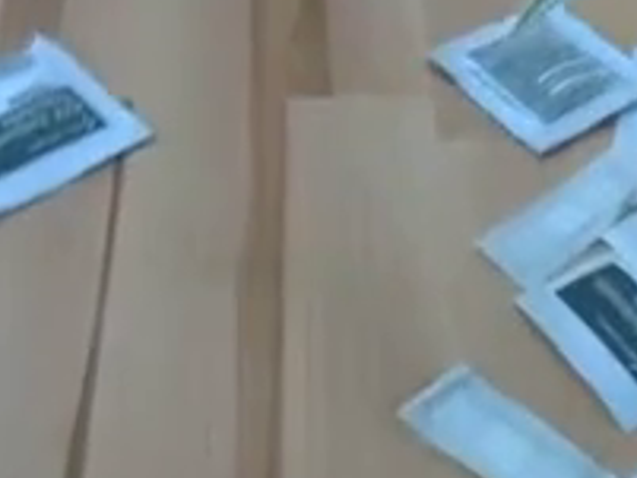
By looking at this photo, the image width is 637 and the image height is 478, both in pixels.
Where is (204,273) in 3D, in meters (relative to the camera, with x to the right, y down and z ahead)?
(-0.028, 0.010, 0.283)

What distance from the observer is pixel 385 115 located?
32.0cm

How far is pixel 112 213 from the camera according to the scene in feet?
0.98

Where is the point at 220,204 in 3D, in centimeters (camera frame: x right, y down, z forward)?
(-2.5, -0.9, 30.0)

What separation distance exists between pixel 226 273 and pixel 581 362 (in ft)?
0.31

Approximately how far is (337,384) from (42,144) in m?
0.12

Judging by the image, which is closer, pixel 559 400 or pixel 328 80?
pixel 559 400

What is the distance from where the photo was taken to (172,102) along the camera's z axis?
328 mm

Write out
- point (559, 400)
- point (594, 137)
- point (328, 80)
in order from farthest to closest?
point (328, 80)
point (594, 137)
point (559, 400)

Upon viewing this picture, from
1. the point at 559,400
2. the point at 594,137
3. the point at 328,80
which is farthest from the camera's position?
the point at 328,80

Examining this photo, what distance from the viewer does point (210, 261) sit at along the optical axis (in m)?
0.29

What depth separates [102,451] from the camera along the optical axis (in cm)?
24.9

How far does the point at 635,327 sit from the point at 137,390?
0.402 feet

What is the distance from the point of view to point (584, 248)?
0.28m

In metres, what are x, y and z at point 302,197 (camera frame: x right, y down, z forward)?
(-0.003, -0.011, 0.299)

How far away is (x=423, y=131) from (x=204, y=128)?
0.06 meters

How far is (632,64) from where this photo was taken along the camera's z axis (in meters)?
0.33

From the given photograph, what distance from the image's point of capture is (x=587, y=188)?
29.3cm

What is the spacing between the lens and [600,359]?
0.823 feet

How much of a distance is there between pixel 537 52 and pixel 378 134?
63 millimetres

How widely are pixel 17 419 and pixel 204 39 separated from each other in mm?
141

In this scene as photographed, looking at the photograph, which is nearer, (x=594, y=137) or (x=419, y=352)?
(x=419, y=352)

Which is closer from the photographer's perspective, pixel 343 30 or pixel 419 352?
pixel 419 352
